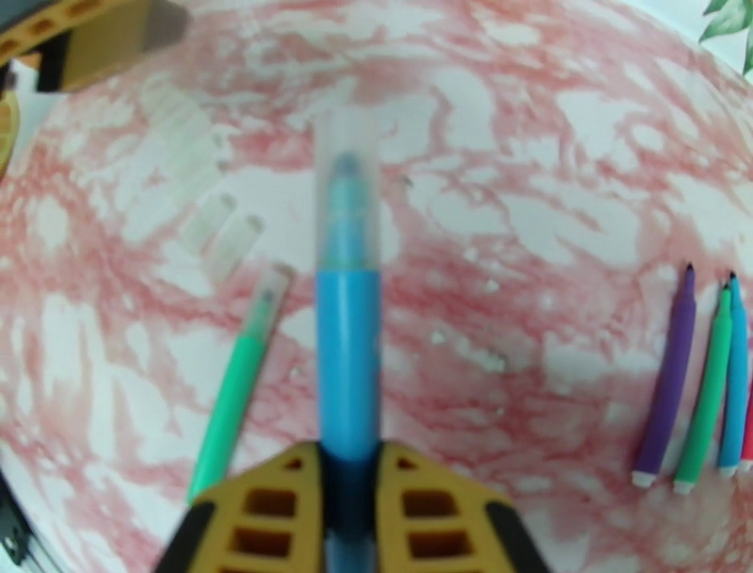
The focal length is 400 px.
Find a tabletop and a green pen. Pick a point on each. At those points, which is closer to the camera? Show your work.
Tabletop: pixel (565, 189), depth ≈ 19.5 cm
Green pen: pixel (231, 397), depth ≈ 17.1 cm
Comparison: 17.1 < 19.5
Closer to the camera: green pen
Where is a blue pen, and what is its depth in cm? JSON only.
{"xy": [346, 359], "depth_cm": 8.1}
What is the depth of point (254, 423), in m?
0.18
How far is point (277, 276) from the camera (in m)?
0.20
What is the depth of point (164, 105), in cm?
28.2
